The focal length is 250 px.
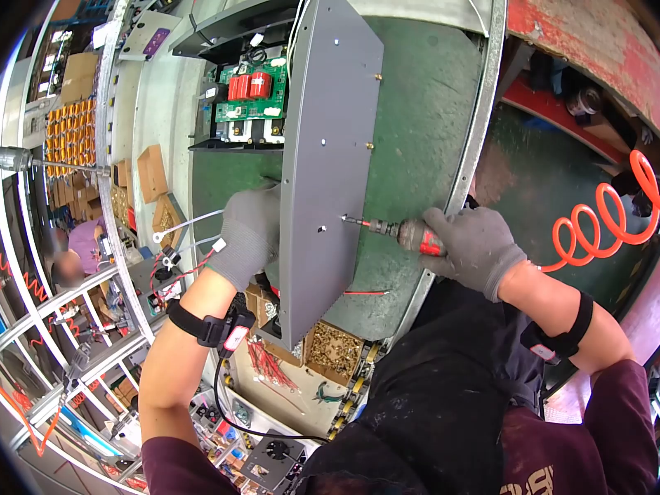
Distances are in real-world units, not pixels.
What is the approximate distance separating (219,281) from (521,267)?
32.4cm

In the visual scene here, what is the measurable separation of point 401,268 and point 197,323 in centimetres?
32.1

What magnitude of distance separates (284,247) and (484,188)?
1.052 meters

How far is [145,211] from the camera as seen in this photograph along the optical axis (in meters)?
0.856

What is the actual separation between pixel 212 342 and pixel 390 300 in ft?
1.029

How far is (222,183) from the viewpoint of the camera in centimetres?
55.7

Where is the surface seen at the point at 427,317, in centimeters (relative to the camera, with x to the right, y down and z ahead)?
(20.7, 14.9, 49.8)

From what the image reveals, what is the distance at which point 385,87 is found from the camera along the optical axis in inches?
12.71

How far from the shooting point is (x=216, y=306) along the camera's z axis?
9.94 inches

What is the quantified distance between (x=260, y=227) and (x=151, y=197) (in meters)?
0.728

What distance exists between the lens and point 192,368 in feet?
0.763

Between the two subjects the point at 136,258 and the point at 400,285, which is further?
the point at 136,258

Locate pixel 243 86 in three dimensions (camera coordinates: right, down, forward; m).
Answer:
(-0.094, -0.171, 0.220)

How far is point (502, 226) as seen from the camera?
235 mm

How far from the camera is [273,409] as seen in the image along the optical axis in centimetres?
107.1

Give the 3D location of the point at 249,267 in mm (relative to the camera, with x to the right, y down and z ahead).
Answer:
(-87, 21, 266)

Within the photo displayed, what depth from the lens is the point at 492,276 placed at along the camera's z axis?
0.725 feet

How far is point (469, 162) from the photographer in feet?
1.015

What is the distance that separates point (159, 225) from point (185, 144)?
13.03 inches
